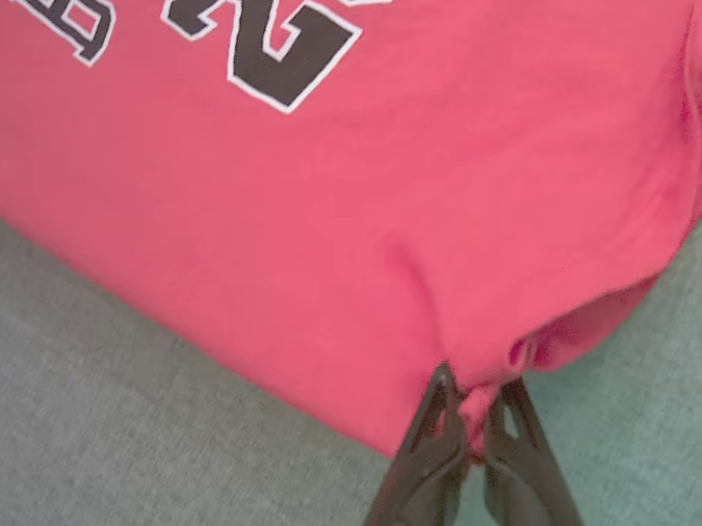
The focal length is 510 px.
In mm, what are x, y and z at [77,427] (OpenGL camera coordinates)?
(-91, -56, -189)

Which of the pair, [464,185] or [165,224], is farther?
[165,224]

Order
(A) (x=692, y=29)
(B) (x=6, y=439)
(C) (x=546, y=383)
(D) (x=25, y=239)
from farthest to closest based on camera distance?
(D) (x=25, y=239), (B) (x=6, y=439), (A) (x=692, y=29), (C) (x=546, y=383)

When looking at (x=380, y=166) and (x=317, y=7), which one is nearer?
(x=380, y=166)

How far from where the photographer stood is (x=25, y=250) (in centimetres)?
22.3

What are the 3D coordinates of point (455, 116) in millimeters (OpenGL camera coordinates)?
(35, 50, -178)

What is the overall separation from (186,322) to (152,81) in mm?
101

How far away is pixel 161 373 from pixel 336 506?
75 mm

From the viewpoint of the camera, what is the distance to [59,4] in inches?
9.85

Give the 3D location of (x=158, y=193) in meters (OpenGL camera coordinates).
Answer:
(-0.063, 0.022, -0.196)

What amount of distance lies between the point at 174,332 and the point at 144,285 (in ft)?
0.058

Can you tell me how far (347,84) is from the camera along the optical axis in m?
0.195

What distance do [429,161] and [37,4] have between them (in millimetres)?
186

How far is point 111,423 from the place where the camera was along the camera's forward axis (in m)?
0.185

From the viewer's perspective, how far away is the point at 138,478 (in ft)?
0.575

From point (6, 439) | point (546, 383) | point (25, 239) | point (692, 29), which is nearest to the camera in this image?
point (546, 383)

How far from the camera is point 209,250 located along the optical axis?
179 millimetres

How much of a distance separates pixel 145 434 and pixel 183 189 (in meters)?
0.082

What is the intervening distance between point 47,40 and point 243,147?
0.107 meters

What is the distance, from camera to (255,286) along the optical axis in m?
0.167

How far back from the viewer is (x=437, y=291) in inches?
5.55

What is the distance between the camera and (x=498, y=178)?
16.3 centimetres

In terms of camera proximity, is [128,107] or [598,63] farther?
[128,107]
